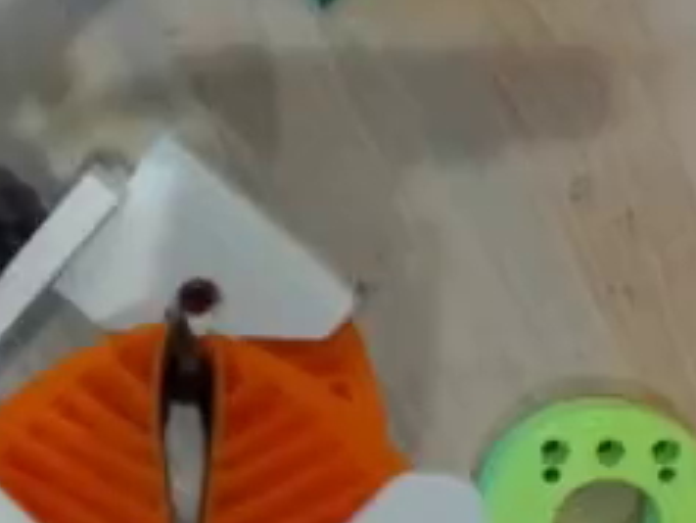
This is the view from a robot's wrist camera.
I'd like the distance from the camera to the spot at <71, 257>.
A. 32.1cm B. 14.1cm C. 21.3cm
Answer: C
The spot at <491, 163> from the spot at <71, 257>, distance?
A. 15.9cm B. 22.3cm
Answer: B
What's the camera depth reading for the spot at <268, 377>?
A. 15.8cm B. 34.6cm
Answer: A
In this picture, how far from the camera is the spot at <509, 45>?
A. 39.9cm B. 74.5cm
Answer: A
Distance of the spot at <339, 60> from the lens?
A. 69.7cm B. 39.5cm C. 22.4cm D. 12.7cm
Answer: B
